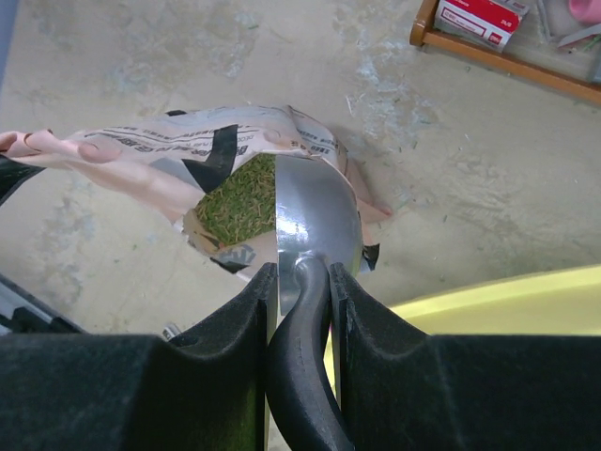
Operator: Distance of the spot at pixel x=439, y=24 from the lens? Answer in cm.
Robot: Roughly 33.9 centimeters
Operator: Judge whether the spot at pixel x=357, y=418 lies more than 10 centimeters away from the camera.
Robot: No
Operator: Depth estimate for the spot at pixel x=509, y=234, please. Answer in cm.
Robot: Roughly 35.2 centimeters
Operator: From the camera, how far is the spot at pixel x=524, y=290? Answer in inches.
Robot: Roughly 10.8 inches
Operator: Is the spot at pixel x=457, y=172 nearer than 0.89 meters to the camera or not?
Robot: Yes
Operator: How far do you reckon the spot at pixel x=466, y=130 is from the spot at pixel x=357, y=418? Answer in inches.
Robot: Roughly 13.6 inches
